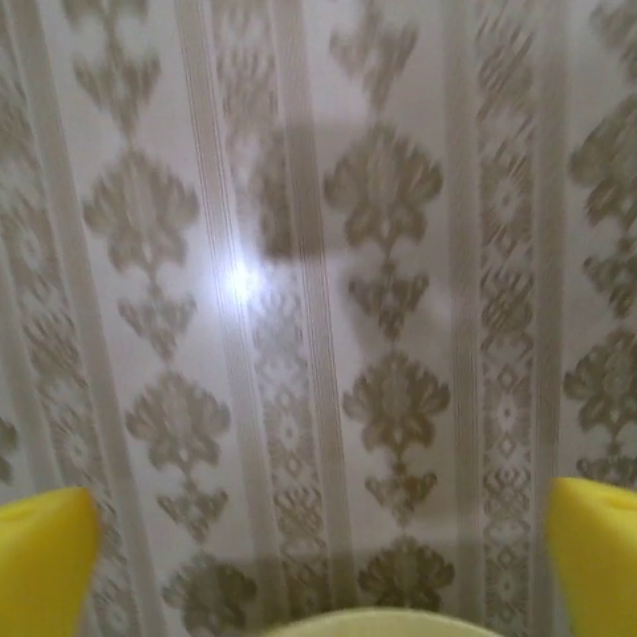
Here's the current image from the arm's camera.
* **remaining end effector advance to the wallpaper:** 8.7 in.
